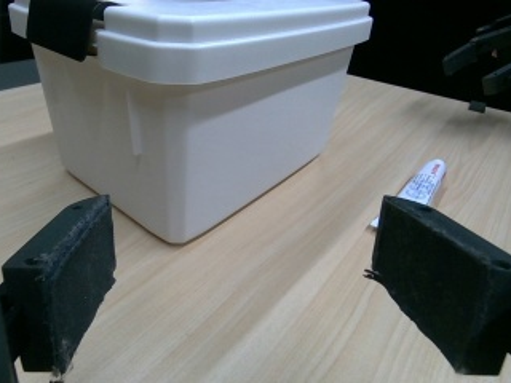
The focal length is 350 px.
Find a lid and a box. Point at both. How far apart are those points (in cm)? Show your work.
Lid: at (170, 42), depth ≈ 16.6 cm
Box: at (192, 115), depth ≈ 19.1 cm
Difference across the image ≈ 3.1 cm
Depth difference = 19.1 − 16.6 = 2.5 cm
Total distance = √(difference across the image² + depth difference²) = √(3.1² + 2.5²) = 4.0 cm
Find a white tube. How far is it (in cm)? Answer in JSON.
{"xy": [422, 187], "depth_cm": 29.2}
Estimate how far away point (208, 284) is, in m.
0.22
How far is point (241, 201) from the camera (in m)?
0.28
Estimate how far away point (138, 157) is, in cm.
22.7
